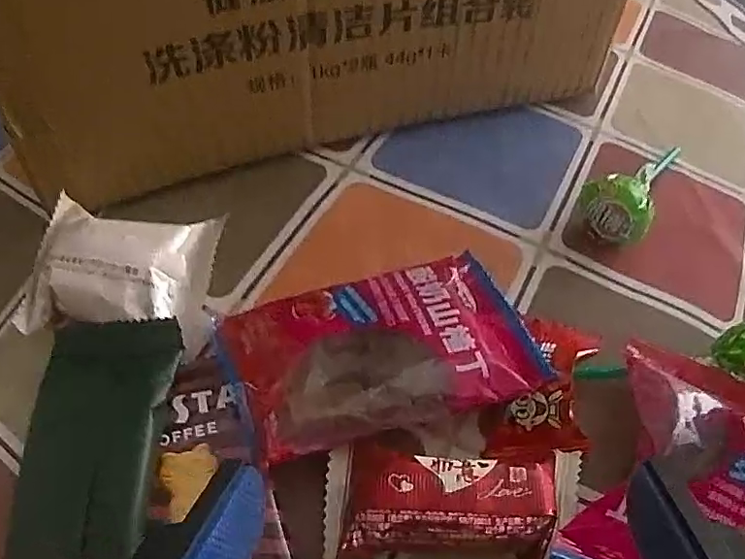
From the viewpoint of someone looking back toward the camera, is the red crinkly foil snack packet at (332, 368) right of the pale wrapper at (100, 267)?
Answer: no
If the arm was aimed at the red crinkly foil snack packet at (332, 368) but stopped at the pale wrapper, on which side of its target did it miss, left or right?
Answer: left
